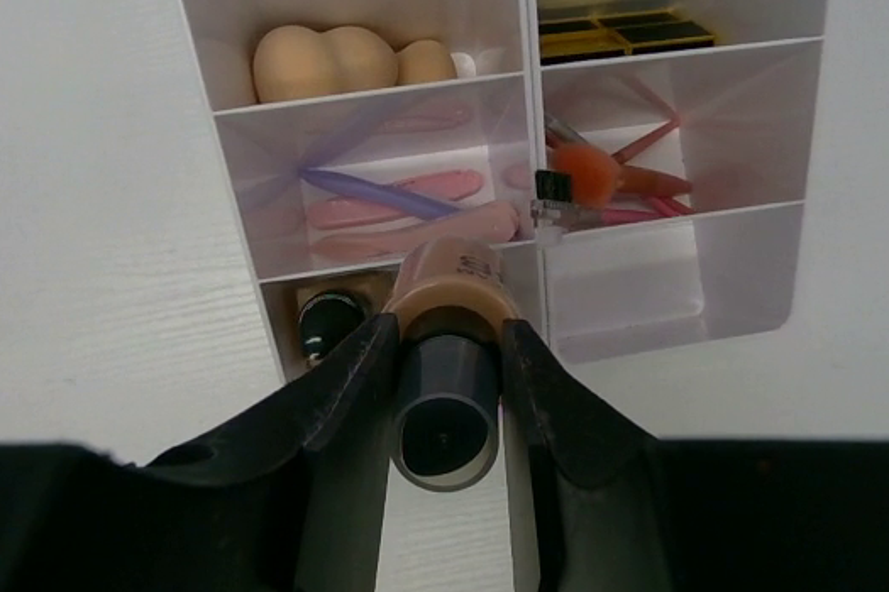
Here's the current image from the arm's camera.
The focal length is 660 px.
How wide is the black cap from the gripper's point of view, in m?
0.017 meters
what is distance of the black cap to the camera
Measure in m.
0.114 meters
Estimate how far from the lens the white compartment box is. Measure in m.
0.312 meters
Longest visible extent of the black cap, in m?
0.029 meters
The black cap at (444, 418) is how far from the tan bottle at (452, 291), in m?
0.037 meters
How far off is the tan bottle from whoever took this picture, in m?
0.144 meters
